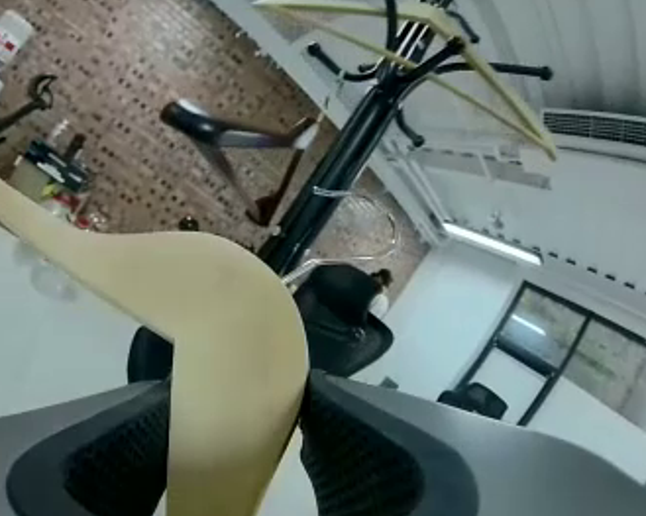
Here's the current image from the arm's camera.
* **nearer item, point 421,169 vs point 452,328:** point 421,169
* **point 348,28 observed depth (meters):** 2.9
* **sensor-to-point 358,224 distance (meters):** 5.3
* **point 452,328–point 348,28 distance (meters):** 5.3
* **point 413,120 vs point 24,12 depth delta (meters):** 2.6
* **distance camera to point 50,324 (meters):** 1.6
